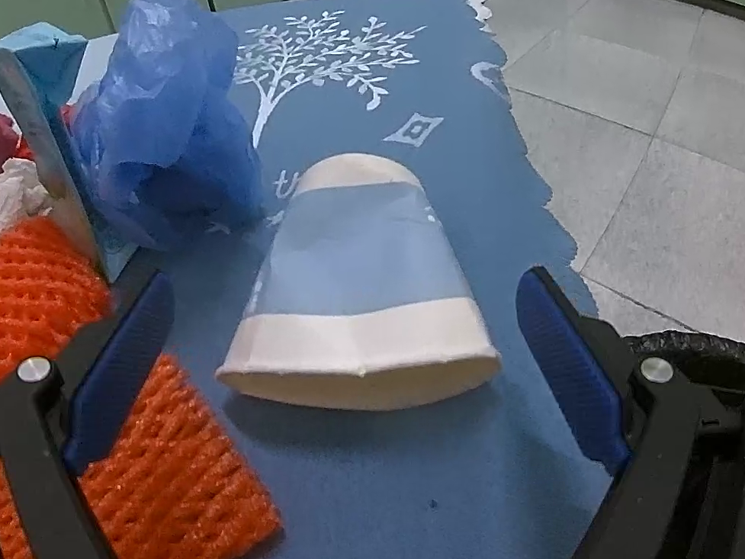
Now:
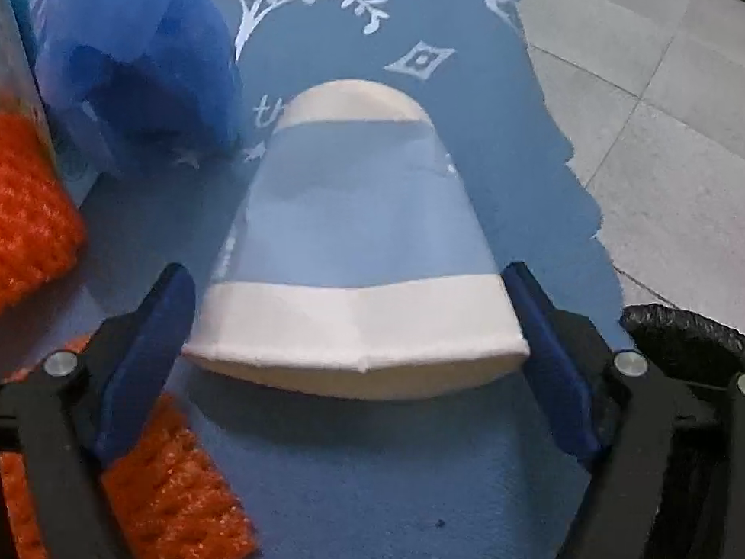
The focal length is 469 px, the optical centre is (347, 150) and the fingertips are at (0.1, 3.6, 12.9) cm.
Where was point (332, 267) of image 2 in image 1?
[337, 299]
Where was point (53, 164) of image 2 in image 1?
[94, 243]
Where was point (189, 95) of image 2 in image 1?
[218, 181]
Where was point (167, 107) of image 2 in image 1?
[200, 191]
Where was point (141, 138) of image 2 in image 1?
[177, 215]
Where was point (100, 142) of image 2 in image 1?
[137, 225]
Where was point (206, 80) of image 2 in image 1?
[231, 168]
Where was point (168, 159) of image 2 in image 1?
[202, 229]
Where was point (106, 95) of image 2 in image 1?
[147, 185]
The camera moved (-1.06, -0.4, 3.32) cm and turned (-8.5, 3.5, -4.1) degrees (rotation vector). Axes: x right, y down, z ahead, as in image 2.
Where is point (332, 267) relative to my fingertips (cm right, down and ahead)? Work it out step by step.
Same point in image 1: (337, 299)
Lens distortion: small
Corrected for the turn = (337, 299) rotated by (8.5, -3.5, 4.1) degrees = (301, 224)
Disparity in y = 224 - 267 = -43 px
Pixels from centre = 224 - 150 = 74 px
Depth = (focal length × move down - pixels from centre × move ahead) / disparity = (469 × (-0.4) - 74 × 3.32) / (-43) = (-187.6 - 245.68) / (-43) = -433.28 / (-43) = 10.1 cm
Right of the camera = (x - centre x) × depth / focal length = (332 - 347) × 10.1 / 469 = -0.3 cm
Down from the camera = (y - centre y) × depth / focal length = (267 - 150) × 10.1 / 469 = 2.5 cm
Offset = (right, down, depth) - fingertips = (-0.3, 2.5, 10.1) - (0.1, 3.6, 12.9) = (-0.4, -1.1, -2.8) cm
Would the fingertips close on that exact spot? maybe
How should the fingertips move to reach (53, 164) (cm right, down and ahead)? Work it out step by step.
Same point in image 1: (94, 243)
Lens distortion: too large to triangulate
Depth ≈ 14.7 cm
Right of the camera ≈ -10.8 cm
Down from the camera ≈ 0.5 cm
Offset = (right, down, depth) - fingertips = (-10.8, 0.5, 14.7) - (0.1, 3.6, 12.9) = (-10.9, -3.1, 1.8) cm
Would the fingertips close on that exact spot? no
